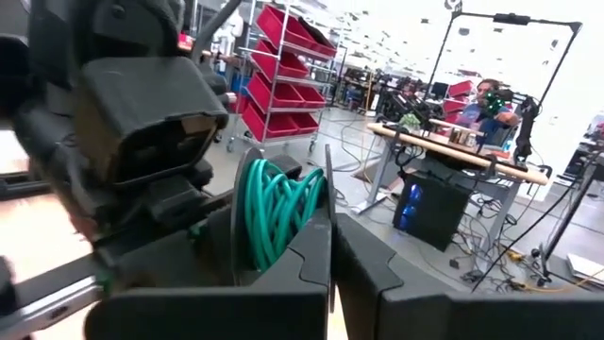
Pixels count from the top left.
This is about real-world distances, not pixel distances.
Q1. how far apart point (276, 71) and point (443, 260)
No need to be exact.
A1. 2.2 m

Q2. how far apart point (428, 25) and point (456, 161)
No need to be exact.
A2. 3.5 m

Q3. how far apart point (474, 166) and point (58, 187)
No need to be exact.
A3. 2.4 m

Q4. distance camera point (276, 71)
No need to be exact.
A4. 2.9 m

Q5. Where along the depth axis is point (456, 161), counting from the camera? No need to be exact.
A5. 2.3 m

Q6. Report the depth value at point (302, 155). No need to be exact.
A6. 3.8 m

Q7. Which of the two, point (443, 260) or point (58, 187), is further from the camera?
A7. point (443, 260)

Q8. quick check: point (474, 166) or point (428, 25) closer to cam?
A8. point (474, 166)

